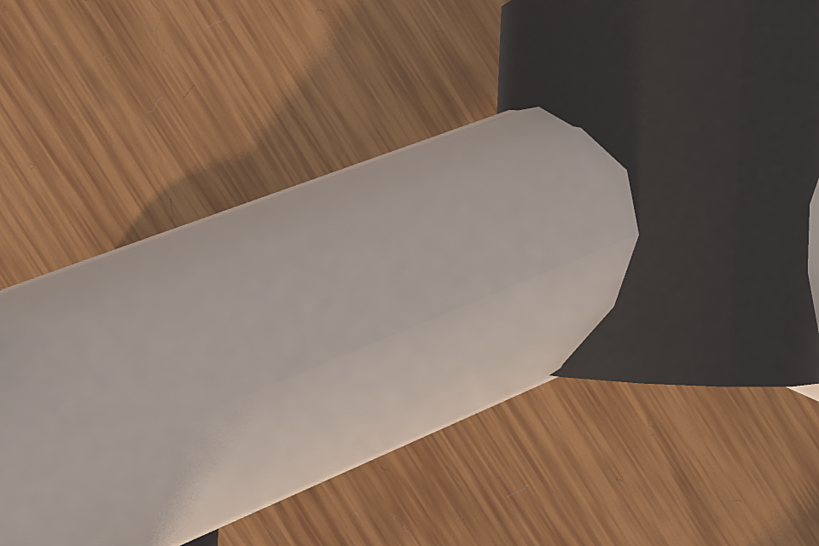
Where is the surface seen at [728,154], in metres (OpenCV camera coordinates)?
(0.081, -0.030, 0.337)

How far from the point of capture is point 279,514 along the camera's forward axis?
2.202 feet

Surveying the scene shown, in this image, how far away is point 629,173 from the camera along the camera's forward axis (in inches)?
13.37

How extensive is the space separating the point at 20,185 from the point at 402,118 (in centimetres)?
19.5

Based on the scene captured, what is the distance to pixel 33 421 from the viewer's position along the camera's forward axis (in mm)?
284

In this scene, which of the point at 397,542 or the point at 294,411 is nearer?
the point at 294,411

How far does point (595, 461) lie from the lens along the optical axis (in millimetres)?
671

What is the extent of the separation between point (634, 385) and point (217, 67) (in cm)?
26.4

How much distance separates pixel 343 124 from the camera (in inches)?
26.35

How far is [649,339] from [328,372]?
0.280 feet

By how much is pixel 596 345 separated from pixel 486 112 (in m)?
0.34

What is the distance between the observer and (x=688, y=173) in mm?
337

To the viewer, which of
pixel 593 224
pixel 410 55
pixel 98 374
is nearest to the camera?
pixel 98 374

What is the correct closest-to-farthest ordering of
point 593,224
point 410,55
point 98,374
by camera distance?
point 98,374 < point 593,224 < point 410,55

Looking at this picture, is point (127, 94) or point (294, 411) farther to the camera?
point (127, 94)

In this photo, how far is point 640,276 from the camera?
338 millimetres

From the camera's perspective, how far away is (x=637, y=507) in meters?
0.67

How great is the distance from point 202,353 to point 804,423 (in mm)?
451

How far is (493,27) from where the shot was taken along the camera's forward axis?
669mm

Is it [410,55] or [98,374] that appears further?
[410,55]

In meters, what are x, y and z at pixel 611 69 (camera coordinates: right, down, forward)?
(0.052, -0.052, 0.342)

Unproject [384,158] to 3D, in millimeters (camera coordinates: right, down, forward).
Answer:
(-7, -30, 348)

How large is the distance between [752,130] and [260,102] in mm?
372
